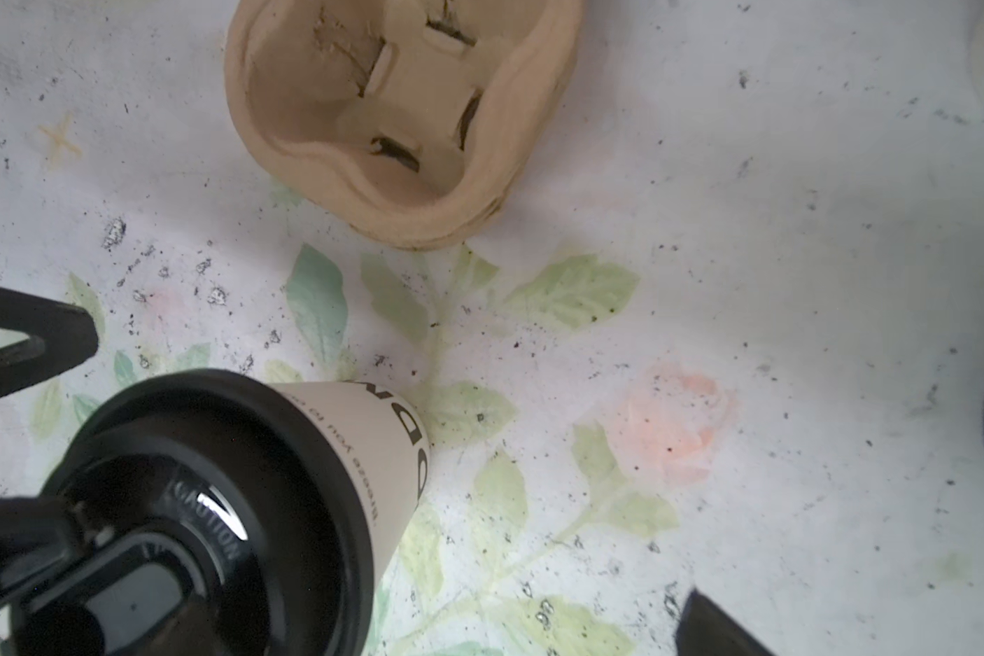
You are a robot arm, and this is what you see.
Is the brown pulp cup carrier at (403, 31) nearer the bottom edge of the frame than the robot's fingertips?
No
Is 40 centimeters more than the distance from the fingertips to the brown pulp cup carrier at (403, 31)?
Yes
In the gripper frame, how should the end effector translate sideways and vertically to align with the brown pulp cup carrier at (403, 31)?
1.3 centimeters to the left / 10.9 centimeters up
